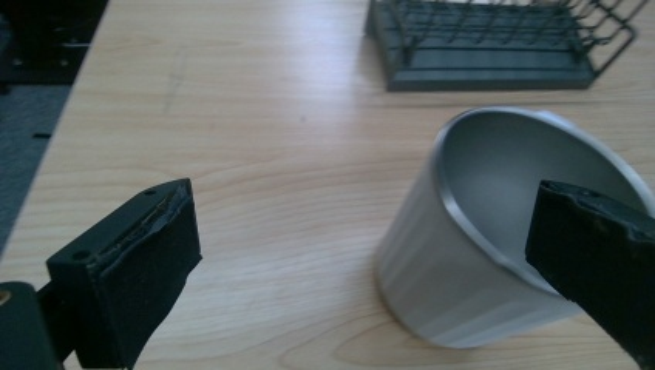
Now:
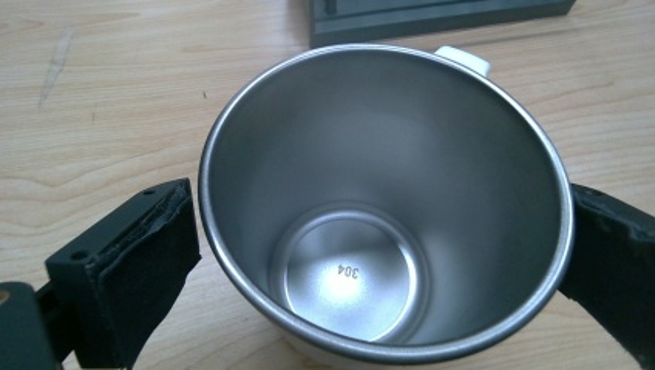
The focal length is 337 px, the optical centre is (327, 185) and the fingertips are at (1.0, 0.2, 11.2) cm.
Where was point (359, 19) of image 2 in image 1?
[427, 73]
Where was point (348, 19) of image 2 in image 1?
[419, 71]
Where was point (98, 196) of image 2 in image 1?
[222, 193]
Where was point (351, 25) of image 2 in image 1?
[421, 77]
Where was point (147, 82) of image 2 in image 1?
[254, 102]
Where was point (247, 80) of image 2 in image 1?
[337, 111]
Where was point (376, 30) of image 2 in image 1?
[438, 83]
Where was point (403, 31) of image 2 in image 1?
[458, 87]
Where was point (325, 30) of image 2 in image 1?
[401, 78]
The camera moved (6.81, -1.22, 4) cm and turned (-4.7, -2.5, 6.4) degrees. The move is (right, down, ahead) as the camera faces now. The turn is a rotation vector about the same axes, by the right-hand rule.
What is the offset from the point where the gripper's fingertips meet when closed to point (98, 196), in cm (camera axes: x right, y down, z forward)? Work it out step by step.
In image 1: (222, 193)
Lens distortion: small
Without the rotation = (222, 193) rotated by (4.7, 2.5, -6.4) degrees = (238, 176)
Parallax in x = 238 - 98 = 140 px
Pixels from centre = 238 - 327 = -89 px
Depth = (focal length · move right - pixels from centre · move ahead) / parallax = (337 · 6.81 - (-89) · 4) / 140 = (2294.97 - (-356)) / 140 = 2650.97 / 140 = 18.9 cm
Right of the camera ≈ -13.0 cm
Down from the camera ≈ 0.6 cm
Offset = (right, down, depth) - fingertips = (-13.0, 0.6, 18.9) - (1.0, 0.2, 11.2) = (-14.0, 0.4, 7.7) cm
Would the fingertips close on that exact spot? no
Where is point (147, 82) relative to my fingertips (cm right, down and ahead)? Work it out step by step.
In image 1: (254, 102)
Lens distortion: small
Without the rotation = (254, 102) rotated by (4.7, 2.5, -6.4) degrees = (257, 81)
Parallax in x = 257 - 147 = 110 px
Pixels from centre = 257 - 327 = -70 px
Depth = (focal length · move right - pixels from centre · move ahead) / parallax = (337 · 6.81 - (-70) · 4) / 110 = (2294.97 - (-280)) / 110 = 2574.97 / 110 = 23.4 cm
Right of the camera ≈ -12.7 cm
Down from the camera ≈ -7.2 cm
Offset = (right, down, depth) - fingertips = (-12.7, -7.2, 23.4) - (1.0, 0.2, 11.2) = (-13.7, -7.4, 12.2) cm
Would the fingertips close on that exact spot? no
